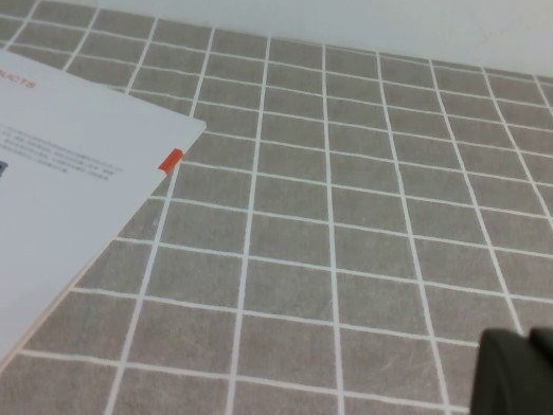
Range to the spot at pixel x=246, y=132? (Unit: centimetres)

~43.7 centimetres

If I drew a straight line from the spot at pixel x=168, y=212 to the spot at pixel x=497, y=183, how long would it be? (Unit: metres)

~0.225 metres

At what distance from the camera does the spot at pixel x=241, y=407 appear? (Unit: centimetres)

~27.2 centimetres

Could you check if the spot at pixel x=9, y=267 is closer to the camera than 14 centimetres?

No

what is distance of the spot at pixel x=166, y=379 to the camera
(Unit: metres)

~0.276 metres

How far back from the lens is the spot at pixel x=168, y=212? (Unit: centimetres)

~36.0 centimetres

